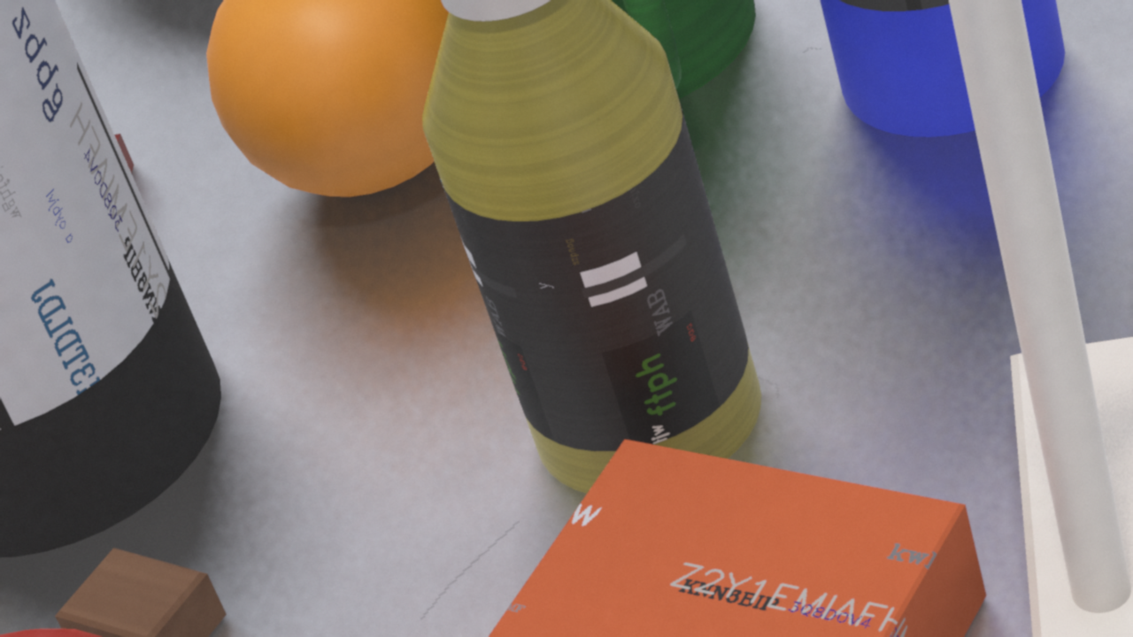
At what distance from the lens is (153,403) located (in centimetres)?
70.5

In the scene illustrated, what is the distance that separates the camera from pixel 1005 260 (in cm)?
53.5

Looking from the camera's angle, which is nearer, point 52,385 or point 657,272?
point 657,272

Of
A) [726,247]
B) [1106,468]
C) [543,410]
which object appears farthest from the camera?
[726,247]

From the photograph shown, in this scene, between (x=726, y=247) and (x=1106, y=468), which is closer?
(x=1106, y=468)

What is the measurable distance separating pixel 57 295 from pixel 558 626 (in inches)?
6.07

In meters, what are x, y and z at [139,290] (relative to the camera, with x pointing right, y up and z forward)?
(-0.103, 0.007, 0.695)

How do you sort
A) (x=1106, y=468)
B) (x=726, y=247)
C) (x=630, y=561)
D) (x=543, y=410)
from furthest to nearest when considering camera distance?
1. (x=726, y=247)
2. (x=543, y=410)
3. (x=630, y=561)
4. (x=1106, y=468)

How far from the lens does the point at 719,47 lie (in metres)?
0.789

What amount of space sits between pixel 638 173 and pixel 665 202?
0.040 ft

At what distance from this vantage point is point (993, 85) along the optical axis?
0.506 metres

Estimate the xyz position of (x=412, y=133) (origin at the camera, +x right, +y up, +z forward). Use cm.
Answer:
(-4.1, 4.9, 75.8)

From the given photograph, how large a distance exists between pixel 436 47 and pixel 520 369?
13.1 cm

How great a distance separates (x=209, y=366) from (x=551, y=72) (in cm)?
16.8

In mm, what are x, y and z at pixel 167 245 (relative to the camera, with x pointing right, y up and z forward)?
(-111, 20, 797)

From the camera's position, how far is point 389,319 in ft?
2.445

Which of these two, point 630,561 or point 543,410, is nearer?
point 630,561

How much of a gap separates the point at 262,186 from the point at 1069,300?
32.5 cm

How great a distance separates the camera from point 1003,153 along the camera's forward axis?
515 millimetres

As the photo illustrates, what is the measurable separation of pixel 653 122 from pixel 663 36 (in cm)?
11.8

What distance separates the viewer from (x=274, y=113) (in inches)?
29.61

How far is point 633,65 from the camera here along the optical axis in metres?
0.615

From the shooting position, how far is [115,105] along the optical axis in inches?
33.87
